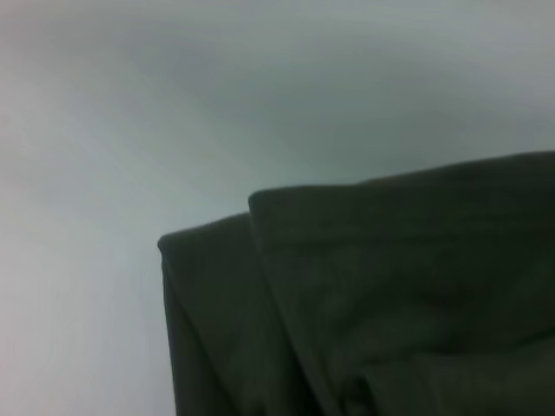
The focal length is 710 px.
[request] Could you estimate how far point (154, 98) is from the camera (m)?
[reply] ~0.294m
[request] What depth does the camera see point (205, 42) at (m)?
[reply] ~0.318m
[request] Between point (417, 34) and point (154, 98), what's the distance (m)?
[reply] ~0.135m
